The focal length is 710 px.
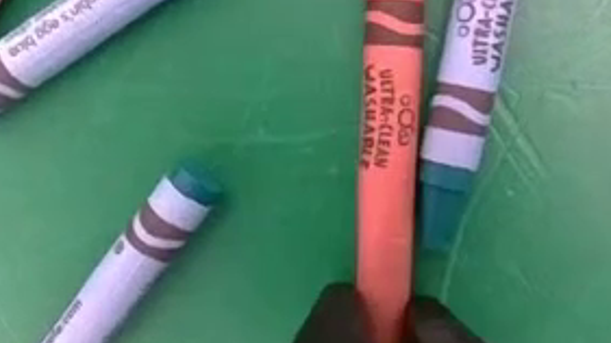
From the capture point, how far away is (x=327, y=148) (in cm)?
10.1

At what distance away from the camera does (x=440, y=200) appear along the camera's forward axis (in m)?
0.10

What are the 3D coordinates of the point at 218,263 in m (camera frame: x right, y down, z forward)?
(-0.013, 0.014, 0.106)

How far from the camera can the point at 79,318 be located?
0.10 metres

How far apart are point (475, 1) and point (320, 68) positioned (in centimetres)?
2.3

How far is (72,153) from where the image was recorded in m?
0.11

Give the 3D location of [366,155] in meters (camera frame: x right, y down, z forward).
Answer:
(0.008, -0.002, 0.096)

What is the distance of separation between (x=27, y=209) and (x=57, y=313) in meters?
0.02

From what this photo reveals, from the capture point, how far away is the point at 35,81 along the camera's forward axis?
0.340 feet

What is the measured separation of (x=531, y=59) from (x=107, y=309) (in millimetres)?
70

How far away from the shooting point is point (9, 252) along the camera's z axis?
0.11 m

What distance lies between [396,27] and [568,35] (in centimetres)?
2.4

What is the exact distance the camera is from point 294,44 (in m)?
0.10

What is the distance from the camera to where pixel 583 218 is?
9.7 centimetres

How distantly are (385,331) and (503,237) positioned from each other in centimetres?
2.3

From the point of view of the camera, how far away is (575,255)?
98 mm

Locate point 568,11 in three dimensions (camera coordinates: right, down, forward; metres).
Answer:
(0.035, -0.021, 0.094)
